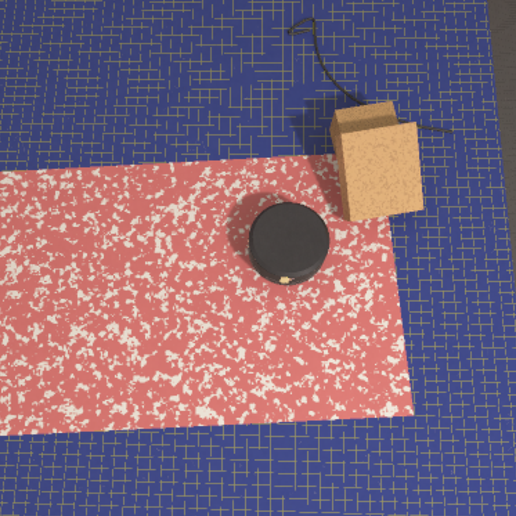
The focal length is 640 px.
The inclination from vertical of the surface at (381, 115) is 90 degrees.
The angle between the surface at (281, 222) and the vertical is 90 degrees.
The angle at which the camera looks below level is 69 degrees.
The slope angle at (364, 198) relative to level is 27 degrees.
